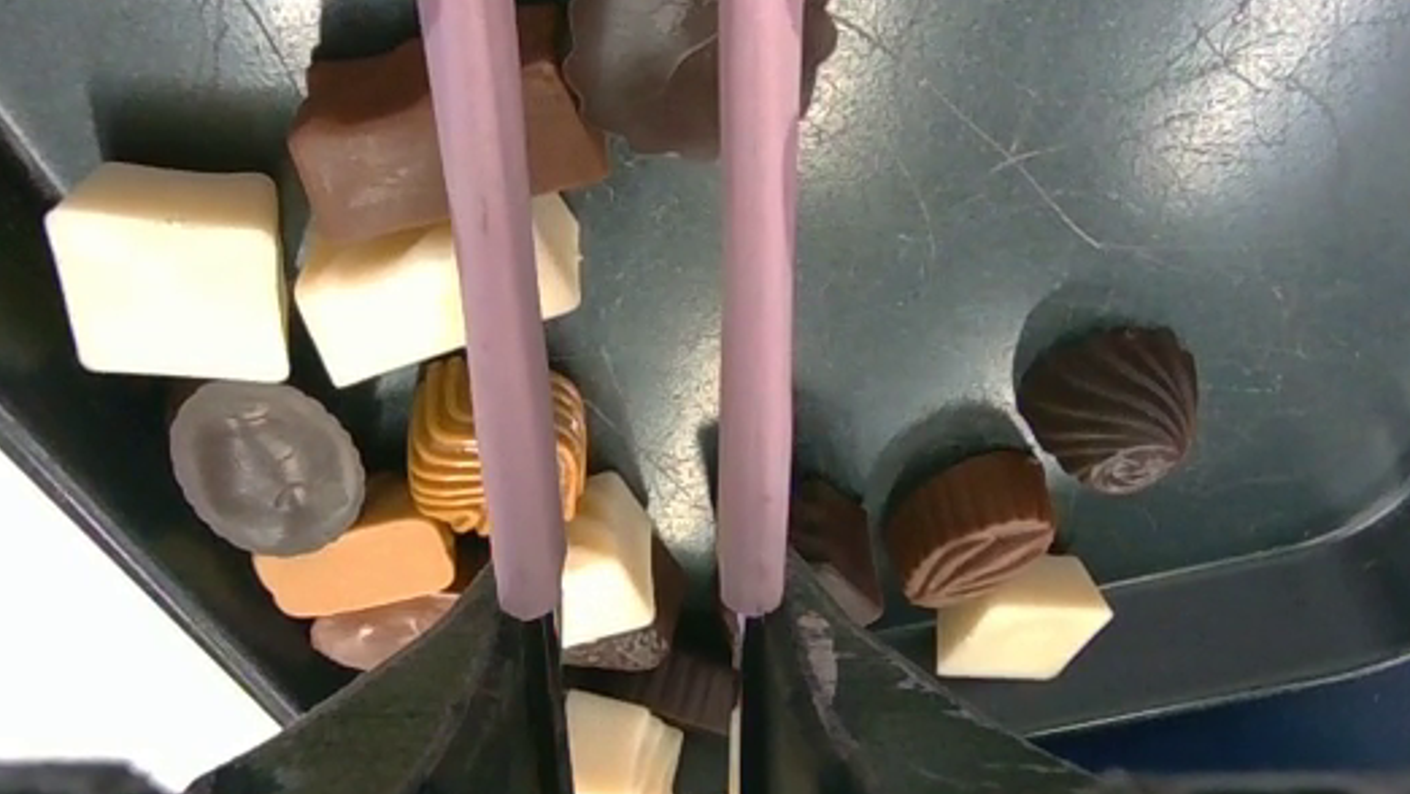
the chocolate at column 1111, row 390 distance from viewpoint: 0.19 m
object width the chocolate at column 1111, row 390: 0.03 m
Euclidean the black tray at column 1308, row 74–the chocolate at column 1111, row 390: 0.06 m
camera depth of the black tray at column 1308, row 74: 0.16 m
